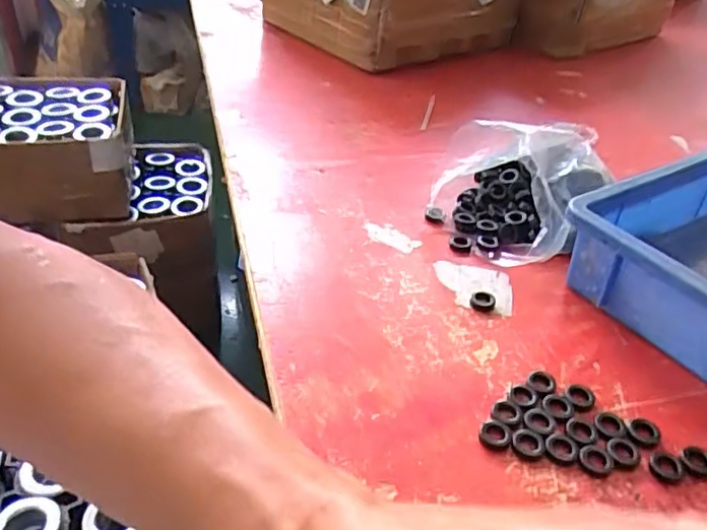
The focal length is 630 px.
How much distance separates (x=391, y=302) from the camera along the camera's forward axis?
0.504 metres

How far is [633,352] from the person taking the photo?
1.570 feet

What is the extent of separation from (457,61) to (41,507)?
33.50 inches

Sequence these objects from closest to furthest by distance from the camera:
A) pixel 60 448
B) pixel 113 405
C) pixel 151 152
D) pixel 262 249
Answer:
pixel 113 405 < pixel 60 448 < pixel 262 249 < pixel 151 152

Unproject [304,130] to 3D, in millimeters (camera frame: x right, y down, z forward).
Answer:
(-61, -167, 774)

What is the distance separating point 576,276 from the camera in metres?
0.520

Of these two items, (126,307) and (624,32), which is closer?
(126,307)

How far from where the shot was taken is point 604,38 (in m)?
1.041

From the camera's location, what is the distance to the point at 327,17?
3.142 ft

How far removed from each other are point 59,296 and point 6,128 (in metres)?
1.226

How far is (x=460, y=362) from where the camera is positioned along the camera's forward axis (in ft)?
1.500

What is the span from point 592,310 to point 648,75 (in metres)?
0.697

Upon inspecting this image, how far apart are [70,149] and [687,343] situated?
119.6cm

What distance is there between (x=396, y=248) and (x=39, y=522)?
58.9cm

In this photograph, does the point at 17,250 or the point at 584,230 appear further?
the point at 584,230

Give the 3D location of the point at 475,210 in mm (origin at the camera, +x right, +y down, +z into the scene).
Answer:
(117, -52, 599)

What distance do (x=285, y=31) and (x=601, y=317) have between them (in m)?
0.819

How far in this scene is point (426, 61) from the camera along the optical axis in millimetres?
961

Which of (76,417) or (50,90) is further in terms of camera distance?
(50,90)

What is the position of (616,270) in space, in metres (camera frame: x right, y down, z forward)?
(0.200, 0.004, 0.477)

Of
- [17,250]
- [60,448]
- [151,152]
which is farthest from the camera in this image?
[151,152]

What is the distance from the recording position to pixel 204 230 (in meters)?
1.430

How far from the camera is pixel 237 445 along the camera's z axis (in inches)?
7.01
